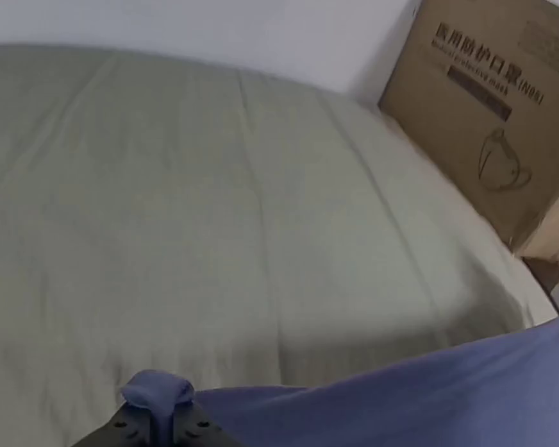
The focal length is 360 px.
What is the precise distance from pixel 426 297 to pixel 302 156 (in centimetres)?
27.5

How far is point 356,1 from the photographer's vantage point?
33.45 inches

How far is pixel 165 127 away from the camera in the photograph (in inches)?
18.84

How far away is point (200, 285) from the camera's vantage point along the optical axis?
301 millimetres

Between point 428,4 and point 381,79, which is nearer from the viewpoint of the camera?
point 428,4

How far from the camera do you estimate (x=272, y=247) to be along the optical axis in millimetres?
375

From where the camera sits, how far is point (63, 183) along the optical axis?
0.323 m

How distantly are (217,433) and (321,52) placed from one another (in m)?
0.986

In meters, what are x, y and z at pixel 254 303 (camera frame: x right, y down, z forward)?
(-0.020, 0.068, 0.311)

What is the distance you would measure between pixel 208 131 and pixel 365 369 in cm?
37.8

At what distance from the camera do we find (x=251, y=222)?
1.289 feet

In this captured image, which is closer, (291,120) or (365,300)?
(365,300)

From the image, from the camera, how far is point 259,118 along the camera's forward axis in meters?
0.622

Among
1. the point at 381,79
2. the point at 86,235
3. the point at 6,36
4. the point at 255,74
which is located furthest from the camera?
the point at 381,79

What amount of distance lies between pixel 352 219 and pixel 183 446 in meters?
0.432

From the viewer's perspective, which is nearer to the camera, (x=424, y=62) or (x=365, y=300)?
(x=365, y=300)

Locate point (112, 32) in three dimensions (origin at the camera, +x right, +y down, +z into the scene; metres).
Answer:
(-0.338, -0.435, 0.677)

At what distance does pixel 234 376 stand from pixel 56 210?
22.1 cm

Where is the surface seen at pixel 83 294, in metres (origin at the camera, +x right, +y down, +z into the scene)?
(-0.147, 0.055, 0.244)

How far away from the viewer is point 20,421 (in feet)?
0.518

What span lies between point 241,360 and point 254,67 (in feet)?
2.584

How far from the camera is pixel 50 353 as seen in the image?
200 millimetres

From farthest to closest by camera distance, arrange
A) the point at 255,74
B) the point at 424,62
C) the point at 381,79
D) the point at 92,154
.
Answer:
the point at 381,79 → the point at 424,62 → the point at 255,74 → the point at 92,154
